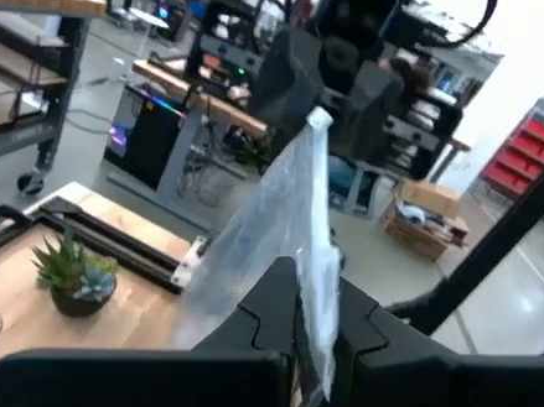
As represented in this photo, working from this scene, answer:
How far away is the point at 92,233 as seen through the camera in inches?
31.27

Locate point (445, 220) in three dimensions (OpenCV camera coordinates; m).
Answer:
(1.515, 0.152, 3.581)

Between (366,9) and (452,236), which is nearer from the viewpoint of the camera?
(366,9)

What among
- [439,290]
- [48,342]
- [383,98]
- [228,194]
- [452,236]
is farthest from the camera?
[452,236]

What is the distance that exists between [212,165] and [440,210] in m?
2.026

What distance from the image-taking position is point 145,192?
96.40 inches

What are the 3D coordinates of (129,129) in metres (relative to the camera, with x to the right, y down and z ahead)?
(-0.893, -0.465, 2.468)

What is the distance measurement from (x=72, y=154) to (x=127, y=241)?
6.226ft

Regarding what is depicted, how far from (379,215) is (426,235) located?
476mm

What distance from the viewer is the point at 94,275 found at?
1.948 feet

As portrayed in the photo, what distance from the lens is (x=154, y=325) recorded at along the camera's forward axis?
0.691m

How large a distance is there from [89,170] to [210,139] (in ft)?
2.834

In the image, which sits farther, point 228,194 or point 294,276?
point 228,194

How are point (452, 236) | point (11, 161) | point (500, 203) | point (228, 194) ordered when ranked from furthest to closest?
point (500, 203)
point (452, 236)
point (228, 194)
point (11, 161)

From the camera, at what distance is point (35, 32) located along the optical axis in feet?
5.021

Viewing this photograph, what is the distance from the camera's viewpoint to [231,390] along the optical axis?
0.113 feet

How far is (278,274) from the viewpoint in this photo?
3.61 inches

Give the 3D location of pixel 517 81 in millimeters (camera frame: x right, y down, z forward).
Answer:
(2592, -1298, 4336)

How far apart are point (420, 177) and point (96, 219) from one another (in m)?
0.715

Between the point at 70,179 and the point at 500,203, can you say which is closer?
the point at 70,179

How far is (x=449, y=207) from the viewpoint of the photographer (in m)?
3.552

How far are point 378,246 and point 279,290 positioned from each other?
3.334 m

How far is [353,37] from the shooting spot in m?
0.277
